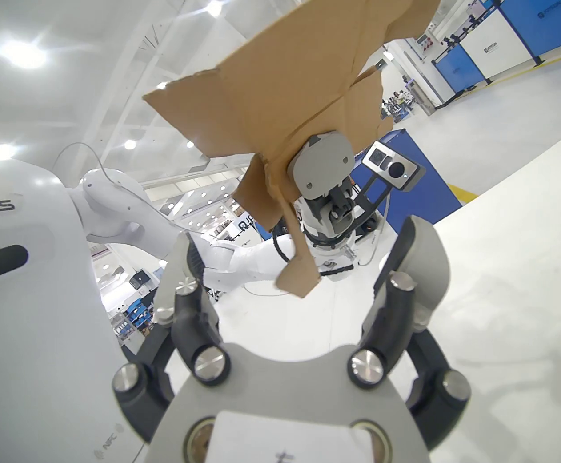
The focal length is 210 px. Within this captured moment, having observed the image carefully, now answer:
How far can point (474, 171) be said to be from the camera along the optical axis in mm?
1890

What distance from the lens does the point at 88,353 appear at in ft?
0.83

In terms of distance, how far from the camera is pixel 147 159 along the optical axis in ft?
16.99

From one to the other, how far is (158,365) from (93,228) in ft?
1.42

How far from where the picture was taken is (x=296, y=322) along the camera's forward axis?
2134 mm

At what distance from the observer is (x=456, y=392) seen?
61 mm

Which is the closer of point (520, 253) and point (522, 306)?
point (522, 306)

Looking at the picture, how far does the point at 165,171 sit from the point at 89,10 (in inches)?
138.86

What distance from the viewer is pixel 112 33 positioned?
2948 mm

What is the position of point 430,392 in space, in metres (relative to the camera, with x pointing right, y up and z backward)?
(0.047, -0.050, -0.065)

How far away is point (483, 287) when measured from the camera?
0.33m

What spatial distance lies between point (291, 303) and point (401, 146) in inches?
76.56

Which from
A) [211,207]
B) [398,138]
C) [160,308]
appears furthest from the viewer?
[211,207]

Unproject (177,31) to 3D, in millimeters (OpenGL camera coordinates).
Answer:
(-1841, 3562, -3518)

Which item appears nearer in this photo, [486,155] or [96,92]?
[486,155]

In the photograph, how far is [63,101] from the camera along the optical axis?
125.41 inches

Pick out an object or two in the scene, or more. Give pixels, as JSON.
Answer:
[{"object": "carton", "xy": [284, 98]}]

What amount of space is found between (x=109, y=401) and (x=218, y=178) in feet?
21.70
